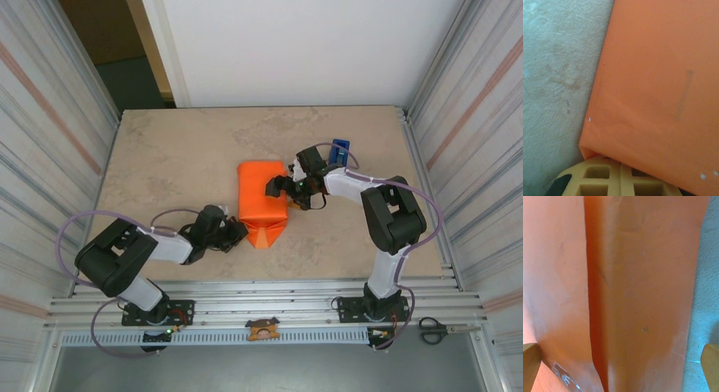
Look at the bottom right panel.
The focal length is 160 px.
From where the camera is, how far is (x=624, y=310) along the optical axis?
0.226 ft

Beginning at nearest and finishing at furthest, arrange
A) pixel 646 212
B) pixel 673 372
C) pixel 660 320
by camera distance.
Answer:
pixel 646 212, pixel 660 320, pixel 673 372

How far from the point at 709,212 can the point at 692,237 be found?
0.55 inches

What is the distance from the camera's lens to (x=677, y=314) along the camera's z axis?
0.094 m

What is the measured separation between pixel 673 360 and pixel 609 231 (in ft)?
0.286

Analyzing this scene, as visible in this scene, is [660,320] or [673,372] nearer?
[660,320]

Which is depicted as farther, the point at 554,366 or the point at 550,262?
the point at 554,366

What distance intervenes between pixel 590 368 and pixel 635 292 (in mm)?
43

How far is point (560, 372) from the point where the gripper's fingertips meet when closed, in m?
0.039

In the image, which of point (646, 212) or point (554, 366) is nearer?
point (646, 212)

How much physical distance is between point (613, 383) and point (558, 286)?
0.169ft

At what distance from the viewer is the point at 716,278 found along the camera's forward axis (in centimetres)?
8.7

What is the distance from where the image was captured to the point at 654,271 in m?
0.074

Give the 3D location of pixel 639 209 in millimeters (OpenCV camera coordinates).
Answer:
(7, -33, 62)

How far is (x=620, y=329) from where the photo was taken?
0.070 metres

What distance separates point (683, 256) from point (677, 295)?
21mm

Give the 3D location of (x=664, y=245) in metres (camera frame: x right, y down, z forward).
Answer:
(0.020, -0.022, 0.074)

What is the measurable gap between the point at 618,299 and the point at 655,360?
45mm

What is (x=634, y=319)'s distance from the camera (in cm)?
7.2

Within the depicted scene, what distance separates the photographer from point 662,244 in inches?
2.88

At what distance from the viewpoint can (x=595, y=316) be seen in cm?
6.9

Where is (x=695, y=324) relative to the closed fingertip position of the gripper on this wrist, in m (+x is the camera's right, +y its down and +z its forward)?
(0.047, -0.014, 0.008)

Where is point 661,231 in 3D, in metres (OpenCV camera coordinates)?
(0.018, -0.028, 0.071)

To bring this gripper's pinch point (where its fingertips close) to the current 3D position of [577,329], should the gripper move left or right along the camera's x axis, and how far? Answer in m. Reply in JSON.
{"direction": "left", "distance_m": 0.020}

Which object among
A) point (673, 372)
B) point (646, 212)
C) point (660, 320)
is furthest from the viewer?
point (673, 372)

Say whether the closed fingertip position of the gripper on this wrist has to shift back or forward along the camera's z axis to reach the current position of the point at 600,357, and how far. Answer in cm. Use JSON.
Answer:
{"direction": "back", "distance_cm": 2.0}

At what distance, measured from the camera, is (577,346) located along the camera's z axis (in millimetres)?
79
